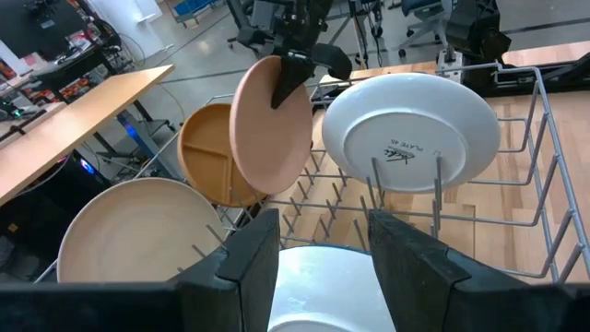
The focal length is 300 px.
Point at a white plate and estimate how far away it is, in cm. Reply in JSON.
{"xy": [404, 118], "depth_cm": 31.3}
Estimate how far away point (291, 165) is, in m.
0.493
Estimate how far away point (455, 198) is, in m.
0.449
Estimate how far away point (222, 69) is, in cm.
374.0
